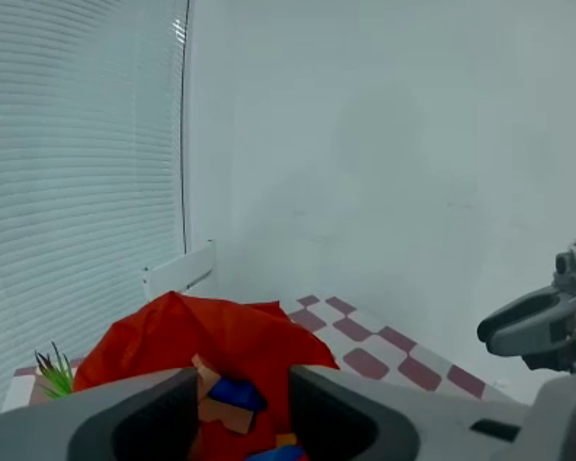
what is distance of the surface at 236,250 to the camera
Give it in cm. Number only. 97.7
Which one is more distant from the lens: the surface at 124,339 or the surface at 248,361? surface at 248,361
Does the camera see the surface at 218,144 at a greater distance than the surface at 77,131? yes
Are the camera and the surface at 99,147 separated by more than 73 cm? no
Checking: how far is the surface at 274,263 from my camera right now (cm)? Number only. 92.2
Calculate the distance from the surface at 236,250 to the surface at 248,361. Give it in cm. Number only. 82.3
